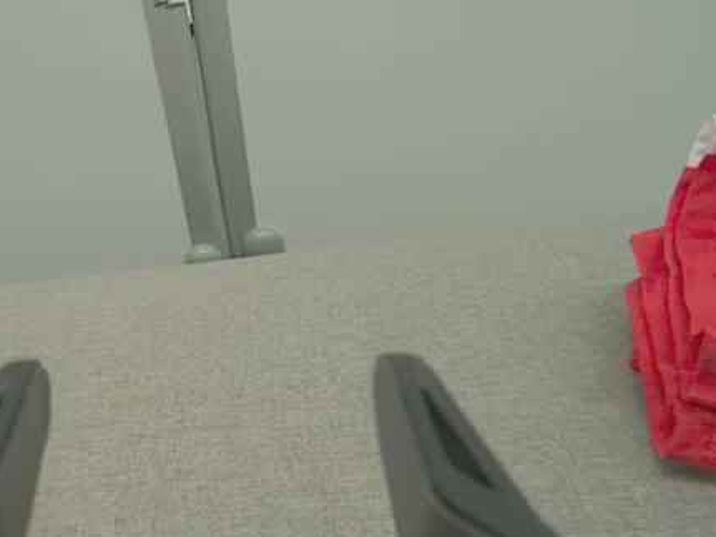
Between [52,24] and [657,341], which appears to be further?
[52,24]

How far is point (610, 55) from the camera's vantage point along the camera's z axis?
2.497 feet

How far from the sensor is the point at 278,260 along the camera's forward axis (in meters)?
0.475

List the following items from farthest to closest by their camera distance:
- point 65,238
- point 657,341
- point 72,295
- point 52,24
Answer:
point 65,238 > point 52,24 > point 72,295 > point 657,341

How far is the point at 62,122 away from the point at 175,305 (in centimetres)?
37.2

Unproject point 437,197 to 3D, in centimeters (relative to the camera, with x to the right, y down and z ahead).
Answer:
(7.1, -6.6, 80.5)

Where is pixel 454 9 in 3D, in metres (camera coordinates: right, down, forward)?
(0.077, -0.216, 0.727)

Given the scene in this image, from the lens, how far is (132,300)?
0.437 meters

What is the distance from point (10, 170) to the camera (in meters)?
0.735

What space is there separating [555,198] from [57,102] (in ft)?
1.537

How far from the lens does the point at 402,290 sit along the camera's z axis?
1.400ft

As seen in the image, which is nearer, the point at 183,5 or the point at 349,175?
the point at 183,5

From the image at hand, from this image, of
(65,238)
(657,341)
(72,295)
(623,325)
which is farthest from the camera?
(65,238)

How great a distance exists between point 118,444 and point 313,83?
49.1 centimetres

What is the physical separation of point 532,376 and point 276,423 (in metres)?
0.105

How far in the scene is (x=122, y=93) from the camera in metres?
0.716

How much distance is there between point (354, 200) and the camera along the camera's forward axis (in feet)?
2.616

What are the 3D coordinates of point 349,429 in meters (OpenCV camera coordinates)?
(-0.003, 0.063, 0.321)

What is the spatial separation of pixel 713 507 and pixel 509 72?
53.2 centimetres

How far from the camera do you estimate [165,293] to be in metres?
0.443

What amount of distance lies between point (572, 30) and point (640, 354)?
0.488m

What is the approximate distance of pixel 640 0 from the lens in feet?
2.437

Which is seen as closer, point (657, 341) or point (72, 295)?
point (657, 341)
